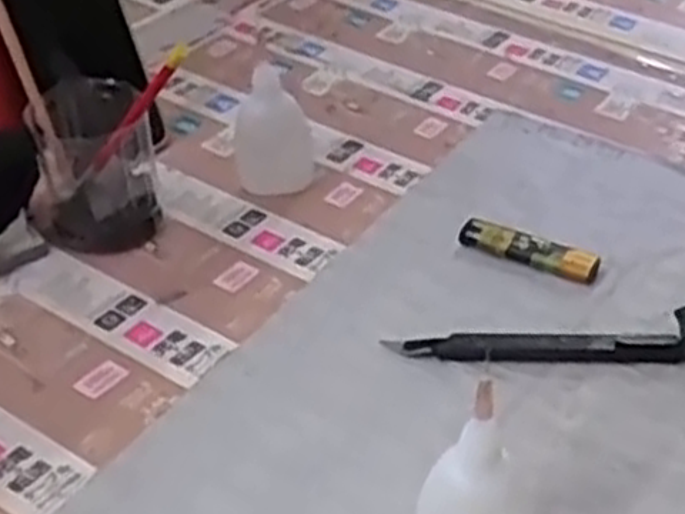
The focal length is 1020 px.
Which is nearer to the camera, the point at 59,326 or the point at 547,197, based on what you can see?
the point at 59,326

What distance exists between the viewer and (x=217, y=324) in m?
0.54

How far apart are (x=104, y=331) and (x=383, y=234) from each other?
162mm

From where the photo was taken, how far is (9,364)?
0.52 m

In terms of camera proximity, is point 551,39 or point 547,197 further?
point 551,39

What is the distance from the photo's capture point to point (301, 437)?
0.48 metres

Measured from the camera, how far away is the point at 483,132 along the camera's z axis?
2.199ft

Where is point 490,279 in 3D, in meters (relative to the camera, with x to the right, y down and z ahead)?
(0.082, 0.012, 0.557)

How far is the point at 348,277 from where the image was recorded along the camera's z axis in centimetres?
56.2

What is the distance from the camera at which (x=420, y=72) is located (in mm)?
739

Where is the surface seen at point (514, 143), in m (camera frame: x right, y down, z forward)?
(0.113, -0.075, 0.658)

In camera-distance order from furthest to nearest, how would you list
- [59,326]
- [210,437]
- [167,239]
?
1. [167,239]
2. [59,326]
3. [210,437]

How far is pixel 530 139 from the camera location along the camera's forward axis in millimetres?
659

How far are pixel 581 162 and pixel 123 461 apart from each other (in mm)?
341

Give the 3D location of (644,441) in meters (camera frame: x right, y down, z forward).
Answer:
(0.139, 0.086, 0.459)

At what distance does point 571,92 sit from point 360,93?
0.490 feet

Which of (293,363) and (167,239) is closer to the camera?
(293,363)

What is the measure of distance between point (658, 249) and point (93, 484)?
0.32 meters

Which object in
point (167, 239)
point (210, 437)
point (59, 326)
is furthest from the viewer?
point (167, 239)

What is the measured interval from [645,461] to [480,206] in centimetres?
20.8

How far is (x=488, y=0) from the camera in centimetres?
81.2

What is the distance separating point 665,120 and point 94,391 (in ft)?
1.32

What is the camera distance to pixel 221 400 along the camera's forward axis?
496 millimetres
